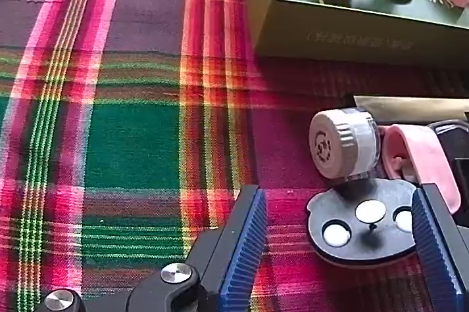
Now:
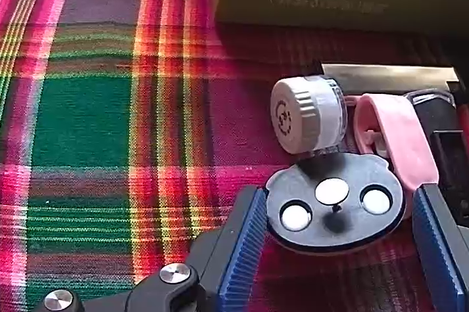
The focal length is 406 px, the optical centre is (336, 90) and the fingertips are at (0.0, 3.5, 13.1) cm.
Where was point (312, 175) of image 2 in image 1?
[347, 197]
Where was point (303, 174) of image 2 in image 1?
[339, 196]
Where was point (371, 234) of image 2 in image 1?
[402, 250]
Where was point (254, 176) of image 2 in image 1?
[295, 198]
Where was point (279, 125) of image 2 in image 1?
[318, 152]
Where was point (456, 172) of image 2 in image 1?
out of view
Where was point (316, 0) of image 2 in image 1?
[348, 38]
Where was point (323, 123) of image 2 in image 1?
[360, 152]
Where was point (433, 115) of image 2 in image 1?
[454, 144]
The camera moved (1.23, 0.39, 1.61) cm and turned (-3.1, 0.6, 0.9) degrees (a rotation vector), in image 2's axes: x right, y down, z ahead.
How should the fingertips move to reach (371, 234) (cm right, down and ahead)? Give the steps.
Same point in image 1: (402, 250)
Lens distortion: too large to triangulate
Estimated depth ≈ 11.7 cm
Right of the camera ≈ 1.1 cm
Down from the camera ≈ 4.4 cm
From the fingertips = (right, down, depth) − fingertips = (1.1, 4.4, 11.7) − (0.0, 3.5, 13.1) = (1.1, 0.9, -1.4) cm
If I closed now, would that point be between the fingertips? yes
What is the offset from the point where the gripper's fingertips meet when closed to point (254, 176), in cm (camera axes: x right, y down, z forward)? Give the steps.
Same point in image 1: (295, 198)
Lens distortion: small
Corrected for the turn = (295, 198) rotated by (3.1, -0.6, -0.9) degrees = (293, 176)
Disparity in x = 293 − 254 = 39 px
Pixels from centre = 293 − 336 = -43 px
Depth = (focal length × move right − pixels from centre × move ahead) / disparity = (406 × 1.23 − (-43) × 1.61) / 39 = (499.38 − (-69.23)) / 39 = 568.61 / 39 = 14.6 cm
Right of the camera = (x − centre x) × depth / focal length = (254 − 336) × 14.6 / 406 = -2.9 cm
Down from the camera = (y − centre y) × depth / focal length = (176 − 90) × 14.6 / 406 = 3.1 cm
From the fingertips = (right, down, depth) − fingertips = (-2.9, 3.1, 14.6) − (0.0, 3.5, 13.1) = (-2.9, -0.4, 1.5) cm
If I closed now, would that point be between the fingertips? no
